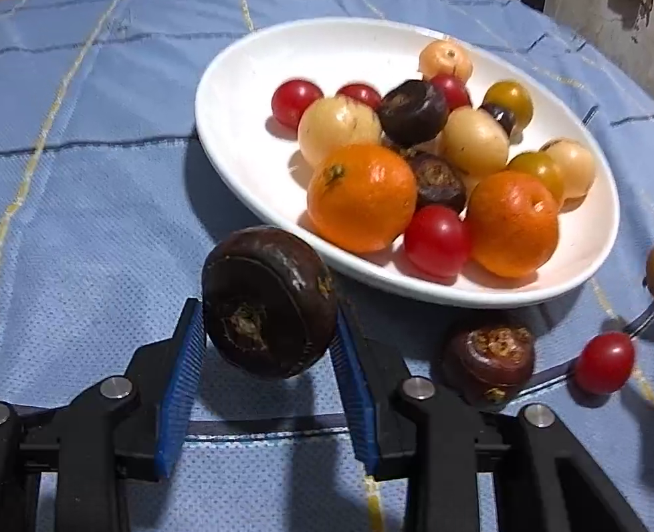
Question: closer one? pixel [369, 104] / pixel [170, 35]
Answer: pixel [369, 104]

Question: Find the depth of pixel [134, 461]. [centimetres] Round it.
Answer: ~6 cm

Question: Quick one: how much further out is pixel [272, 31] than pixel [219, 129] in centimetres? Round it.
Answer: ~7 cm

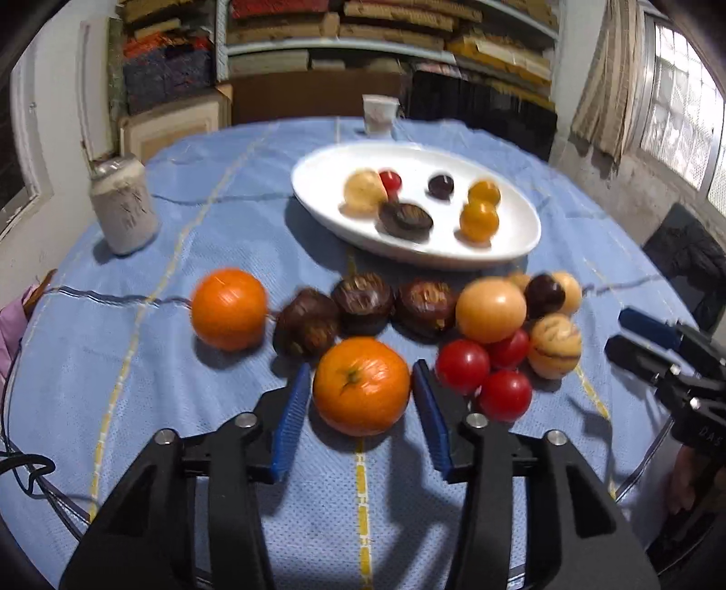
Question: closer one? pixel [149, 201] / pixel [544, 185]
Answer: pixel [149, 201]

Question: Find the depth of pixel [341, 138]. [centimetres] Round it.
Answer: ~48 cm

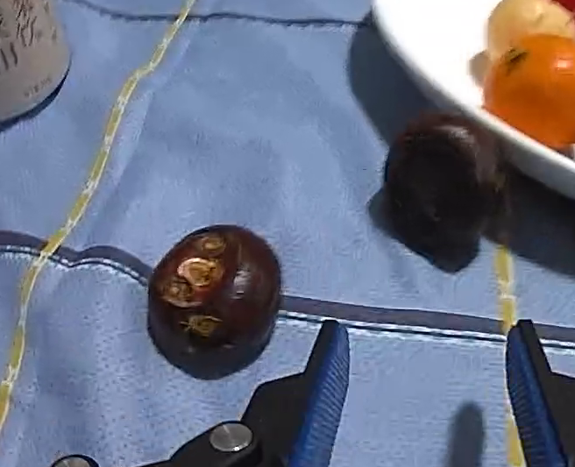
Question: closer one? pixel [258, 204] / pixel [256, 449]
Answer: pixel [256, 449]

Question: Find the depth of pixel [291, 424]. [centimetres] Round it.
Answer: ~9 cm

